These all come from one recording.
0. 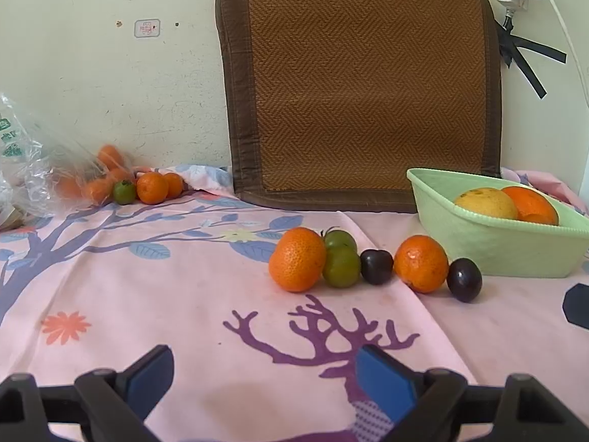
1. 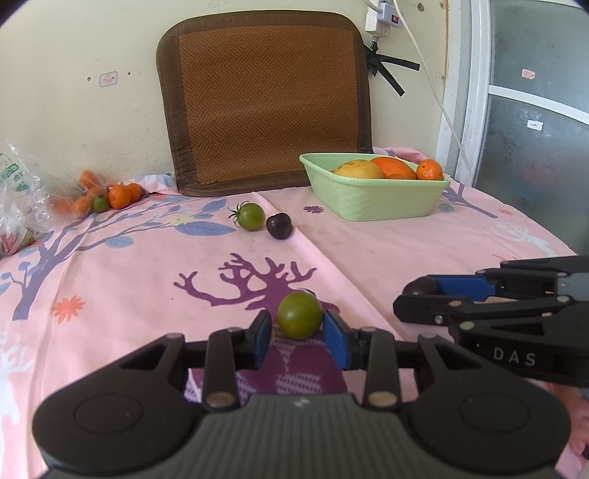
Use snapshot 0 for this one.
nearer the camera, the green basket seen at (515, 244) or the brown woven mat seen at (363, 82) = the green basket
